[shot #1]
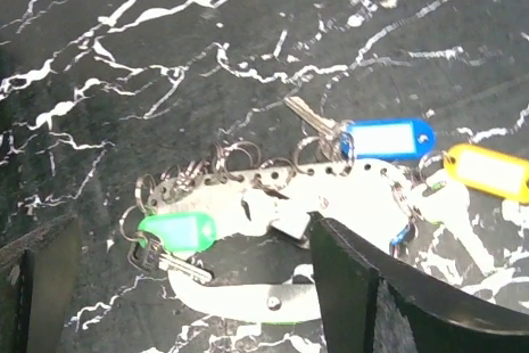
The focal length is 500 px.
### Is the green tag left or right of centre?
left

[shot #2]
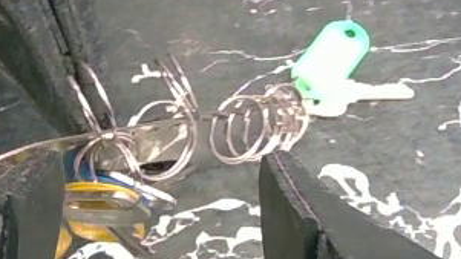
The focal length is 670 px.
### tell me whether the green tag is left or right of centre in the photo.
right

